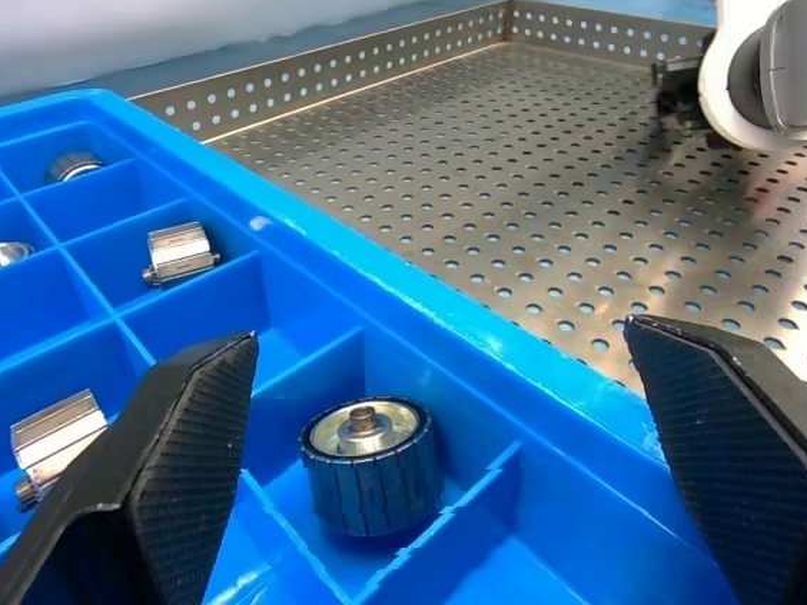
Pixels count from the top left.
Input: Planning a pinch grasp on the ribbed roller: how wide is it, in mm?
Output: 35 mm
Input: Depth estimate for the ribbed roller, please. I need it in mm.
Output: 138 mm
